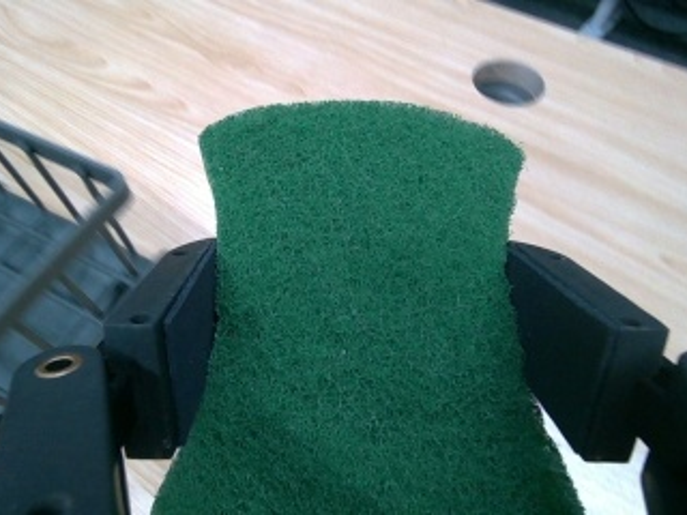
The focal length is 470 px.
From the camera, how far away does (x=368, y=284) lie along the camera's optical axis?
8.3 centimetres

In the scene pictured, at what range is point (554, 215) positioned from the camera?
0.27 metres

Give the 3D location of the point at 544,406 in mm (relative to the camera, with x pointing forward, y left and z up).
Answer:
(83, -35, -26)

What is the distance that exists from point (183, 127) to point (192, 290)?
26.1 cm

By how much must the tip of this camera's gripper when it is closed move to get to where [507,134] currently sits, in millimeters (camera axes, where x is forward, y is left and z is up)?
(196, -103, 89)

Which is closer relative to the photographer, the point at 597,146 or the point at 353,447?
the point at 353,447

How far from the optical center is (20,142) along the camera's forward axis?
0.538ft

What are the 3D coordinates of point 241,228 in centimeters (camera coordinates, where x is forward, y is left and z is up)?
(8.7, 1.9, 0.5)

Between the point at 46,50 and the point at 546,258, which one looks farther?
the point at 46,50

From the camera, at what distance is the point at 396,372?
7.8cm

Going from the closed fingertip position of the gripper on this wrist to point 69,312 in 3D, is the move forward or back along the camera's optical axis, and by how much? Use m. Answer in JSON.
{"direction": "forward", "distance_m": 0.118}

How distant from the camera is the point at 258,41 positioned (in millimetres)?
359

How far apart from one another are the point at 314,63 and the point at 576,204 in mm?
206

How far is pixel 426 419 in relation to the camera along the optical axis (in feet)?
0.25

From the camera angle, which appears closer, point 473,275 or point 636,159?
point 473,275

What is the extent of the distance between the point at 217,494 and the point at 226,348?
0.076 ft

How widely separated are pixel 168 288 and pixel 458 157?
6.1 cm

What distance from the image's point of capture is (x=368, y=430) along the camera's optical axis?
0.07 metres

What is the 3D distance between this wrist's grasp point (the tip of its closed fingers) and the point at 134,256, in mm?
182

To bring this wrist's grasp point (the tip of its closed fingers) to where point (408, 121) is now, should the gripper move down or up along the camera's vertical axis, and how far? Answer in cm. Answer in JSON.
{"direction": "up", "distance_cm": 3.7}

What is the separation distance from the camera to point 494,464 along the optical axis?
0.08 m

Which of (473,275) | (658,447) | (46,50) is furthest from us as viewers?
(46,50)

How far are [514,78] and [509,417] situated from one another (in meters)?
0.33

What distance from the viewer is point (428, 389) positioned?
0.257ft

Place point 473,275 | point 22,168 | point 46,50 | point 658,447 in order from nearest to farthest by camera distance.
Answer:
point 658,447 → point 473,275 → point 22,168 → point 46,50

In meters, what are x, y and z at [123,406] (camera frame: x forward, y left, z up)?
(0.065, 0.032, -0.022)
